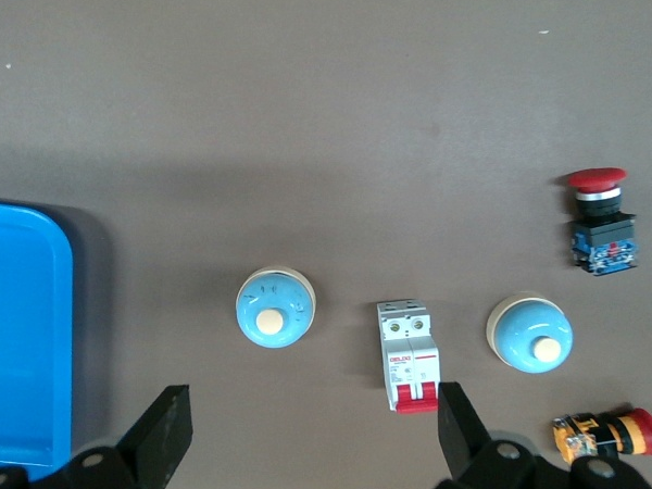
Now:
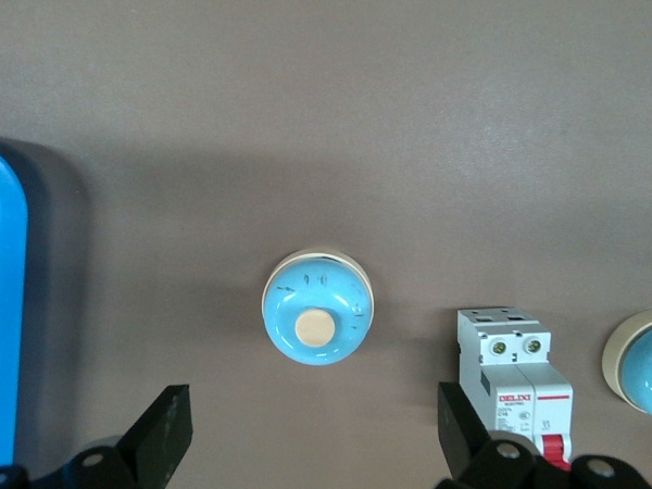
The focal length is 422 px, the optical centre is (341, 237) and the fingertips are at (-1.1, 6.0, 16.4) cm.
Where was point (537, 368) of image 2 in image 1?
[421, 340]
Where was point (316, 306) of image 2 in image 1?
[270, 306]
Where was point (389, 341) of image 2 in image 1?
[330, 328]
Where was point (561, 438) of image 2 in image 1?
[434, 384]
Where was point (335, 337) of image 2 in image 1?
[283, 327]
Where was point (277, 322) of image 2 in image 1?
[245, 318]
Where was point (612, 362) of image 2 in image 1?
[490, 333]
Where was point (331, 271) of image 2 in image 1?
[280, 282]
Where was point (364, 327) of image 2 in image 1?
[307, 319]
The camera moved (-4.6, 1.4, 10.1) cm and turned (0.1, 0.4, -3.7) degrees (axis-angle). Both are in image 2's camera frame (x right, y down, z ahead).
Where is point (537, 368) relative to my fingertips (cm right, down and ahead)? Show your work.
Match in image 1: (421, 340)
Lens distortion: small
With the camera's turn undone = (421, 340) rotated by (-0.1, -0.4, 3.7) degrees = (411, 346)
Shift in x = 411 - 537 = -126 px
Pixels from centre = 411 - 341 = 70 px
Depth = (focal length * move right - pixels from centre * move ahead) / shift = (422 * (-4.6) - 70 * 10.1) / (-126) = (-1941.2 - 707) / (-126) = -2648.2 / (-126) = 21.0 cm
Right of the camera = (x - centre x) * depth / focal length = (537 - 341) * 21.0 / 422 = 9.8 cm
Down from the camera = (y - centre y) * depth / focal length = (368 - 237) * 21.0 / 422 = 6.5 cm
From the fingertips = (right, down, depth) - fingertips = (9.8, 6.5, 21.0) - (-1.1, 6.0, 16.4) = (10.9, 0.5, 4.6) cm
If I closed now, would that point be between the fingertips? no
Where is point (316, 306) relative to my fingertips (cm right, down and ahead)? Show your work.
Match in image 1: (270, 306)
Lens distortion: small
With the camera's turn undone = (270, 306) rotated by (-0.1, -0.4, 3.7) degrees = (263, 302)
Shift in x = 263 - 316 = -53 px
Pixels from centre = 263 - 341 = -78 px
Depth = (focal length * move right - pixels from centre * move ahead) / shift = (422 * (-4.6) - (-78) * 10.1) / (-53) = (-1941.2 - (-787.8)) / (-53) = -1153.4 / (-53) = 21.8 cm
Right of the camera = (x - centre x) * depth / focal length = (316 - 341) * 21.8 / 422 = -1.3 cm
Down from the camera = (y - centre y) * depth / focal length = (306 - 237) * 21.8 / 422 = 3.6 cm
From the fingertips = (right, down, depth) - fingertips = (-1.3, 3.6, 21.8) - (-1.1, 6.0, 16.4) = (-0.2, -2.4, 5.4) cm
If I closed now, would that point be between the fingertips? no
